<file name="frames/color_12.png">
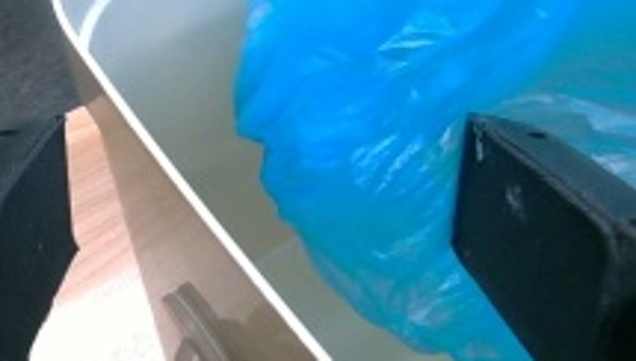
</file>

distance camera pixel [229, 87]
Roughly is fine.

20 cm

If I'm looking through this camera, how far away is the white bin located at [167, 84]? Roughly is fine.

17 cm

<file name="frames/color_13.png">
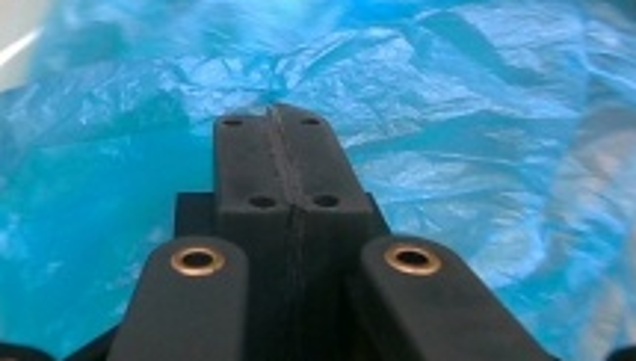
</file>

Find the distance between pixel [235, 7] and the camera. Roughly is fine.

19 cm

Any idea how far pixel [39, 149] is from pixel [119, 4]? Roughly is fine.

7 cm

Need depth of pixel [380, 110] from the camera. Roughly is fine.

16 cm

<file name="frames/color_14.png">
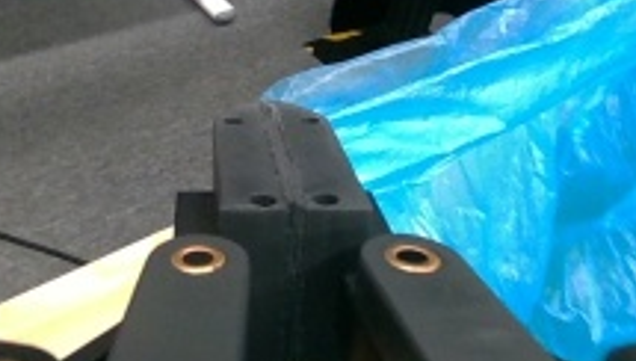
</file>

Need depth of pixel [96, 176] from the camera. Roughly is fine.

127 cm

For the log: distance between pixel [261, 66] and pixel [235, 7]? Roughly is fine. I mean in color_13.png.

3 cm

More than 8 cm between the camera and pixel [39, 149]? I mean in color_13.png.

yes

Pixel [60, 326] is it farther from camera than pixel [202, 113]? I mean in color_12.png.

yes

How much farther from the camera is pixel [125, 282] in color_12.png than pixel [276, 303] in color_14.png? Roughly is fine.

30 cm

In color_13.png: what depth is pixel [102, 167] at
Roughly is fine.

15 cm

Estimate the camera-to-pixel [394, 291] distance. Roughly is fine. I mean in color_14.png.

7 cm

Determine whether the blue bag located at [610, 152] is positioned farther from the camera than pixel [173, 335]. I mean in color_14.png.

yes

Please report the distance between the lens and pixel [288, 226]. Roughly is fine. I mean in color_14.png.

8 cm

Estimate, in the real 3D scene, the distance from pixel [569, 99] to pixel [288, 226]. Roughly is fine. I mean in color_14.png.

11 cm

